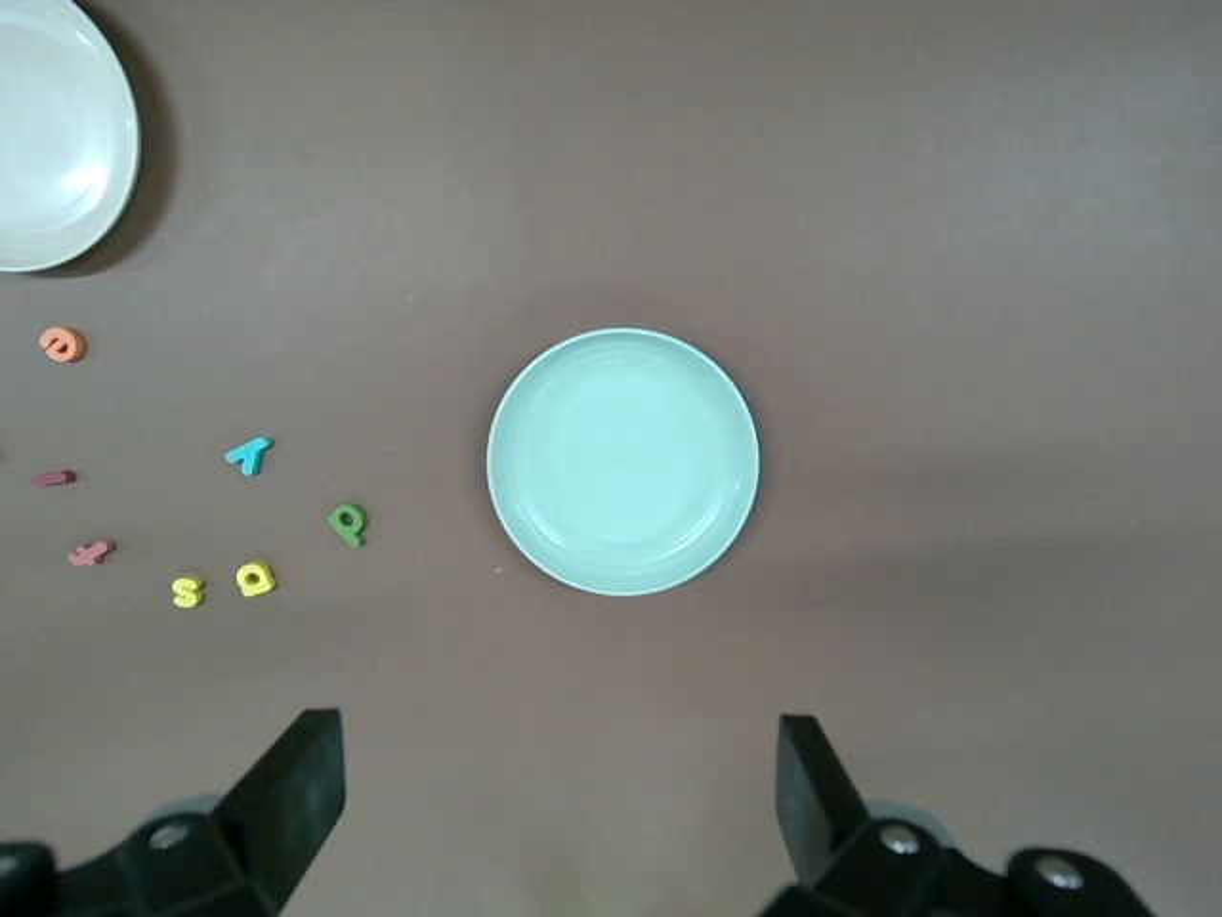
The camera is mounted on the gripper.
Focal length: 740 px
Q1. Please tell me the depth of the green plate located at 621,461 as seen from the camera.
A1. 55.9 centimeters from the camera.

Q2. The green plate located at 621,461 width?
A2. Just about 20.0 centimeters.

